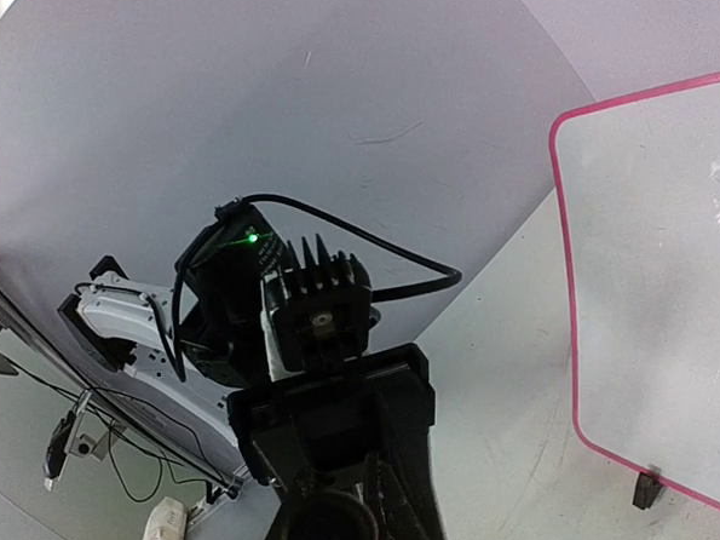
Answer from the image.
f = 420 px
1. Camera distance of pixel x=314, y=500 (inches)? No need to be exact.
3 in
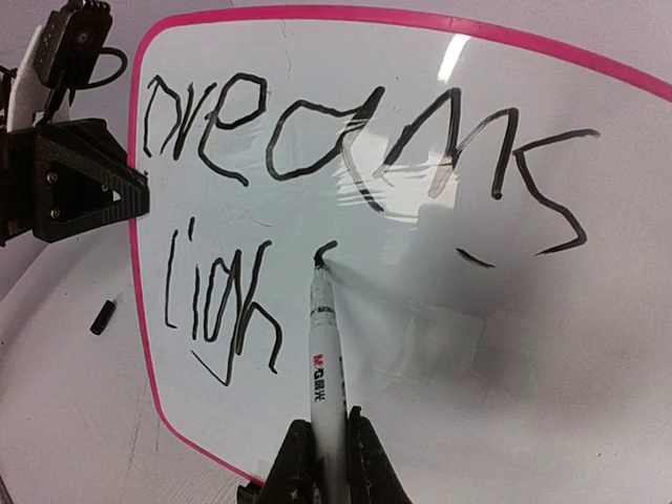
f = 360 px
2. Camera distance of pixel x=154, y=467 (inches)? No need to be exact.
10 in
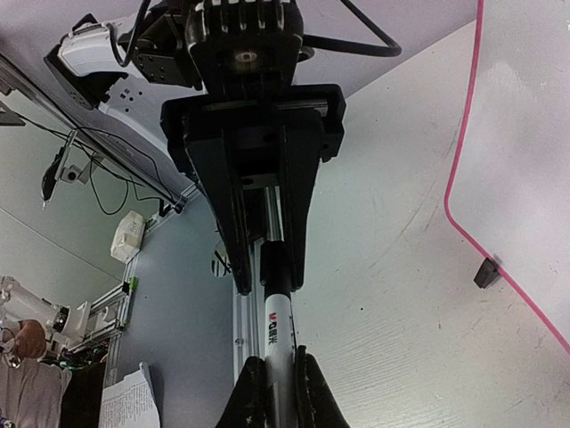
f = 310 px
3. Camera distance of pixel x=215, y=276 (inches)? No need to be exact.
22 in
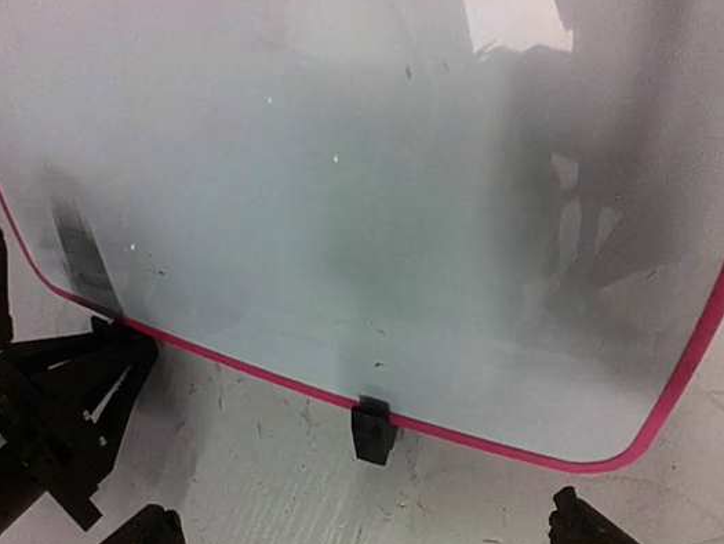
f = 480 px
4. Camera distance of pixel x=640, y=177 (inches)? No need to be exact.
4 in
